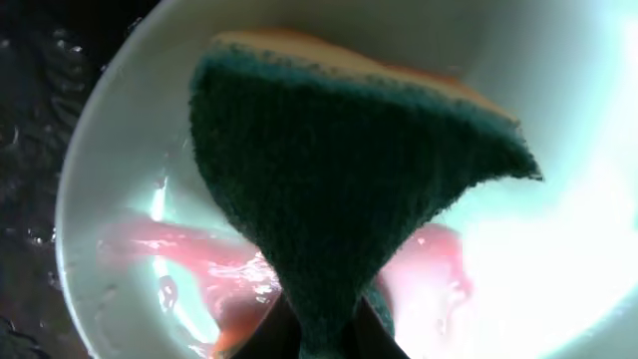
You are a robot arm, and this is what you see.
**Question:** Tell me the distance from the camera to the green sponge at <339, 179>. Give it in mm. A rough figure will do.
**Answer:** Depth: 68 mm.

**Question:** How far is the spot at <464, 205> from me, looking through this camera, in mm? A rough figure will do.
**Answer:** Its depth is about 99 mm.

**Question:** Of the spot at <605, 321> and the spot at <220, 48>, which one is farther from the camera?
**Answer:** The spot at <605, 321> is more distant.

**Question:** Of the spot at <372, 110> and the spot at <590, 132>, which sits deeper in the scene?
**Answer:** The spot at <590, 132> is more distant.

